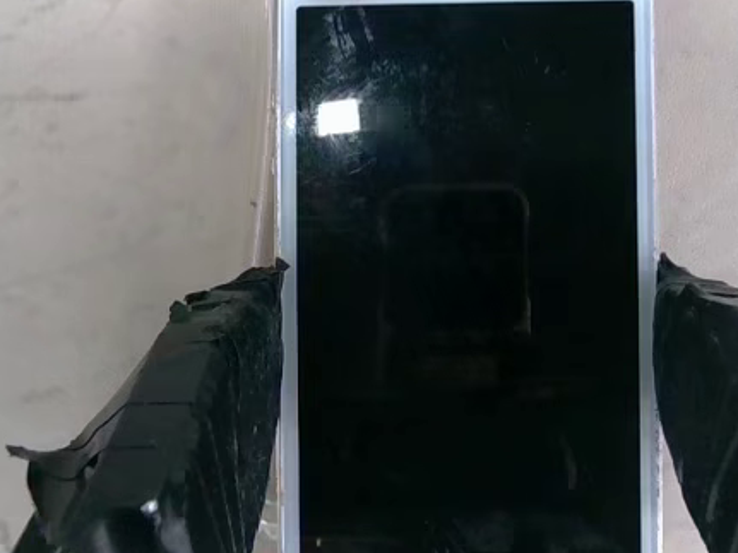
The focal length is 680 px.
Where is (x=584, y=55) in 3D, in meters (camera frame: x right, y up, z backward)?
(0.030, 0.031, -0.093)

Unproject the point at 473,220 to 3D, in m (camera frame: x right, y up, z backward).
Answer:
(0.015, 0.008, -0.094)

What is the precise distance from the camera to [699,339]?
0.080 meters

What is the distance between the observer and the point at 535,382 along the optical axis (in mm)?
94

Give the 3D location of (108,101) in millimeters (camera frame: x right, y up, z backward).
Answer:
(-43, 29, -111)

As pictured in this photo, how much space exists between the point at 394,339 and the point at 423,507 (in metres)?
0.024

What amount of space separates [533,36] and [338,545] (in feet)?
0.252

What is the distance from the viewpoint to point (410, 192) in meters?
0.095

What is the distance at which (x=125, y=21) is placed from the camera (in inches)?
4.31

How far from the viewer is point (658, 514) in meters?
0.094

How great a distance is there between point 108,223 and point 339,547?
0.063 m

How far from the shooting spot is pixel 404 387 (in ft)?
0.313

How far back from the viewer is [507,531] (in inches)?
3.71

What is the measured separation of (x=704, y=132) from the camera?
0.351 feet

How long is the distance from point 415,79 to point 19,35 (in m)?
0.067

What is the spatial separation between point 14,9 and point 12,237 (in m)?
0.037

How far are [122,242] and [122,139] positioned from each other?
0.055 ft

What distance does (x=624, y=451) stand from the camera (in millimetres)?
93
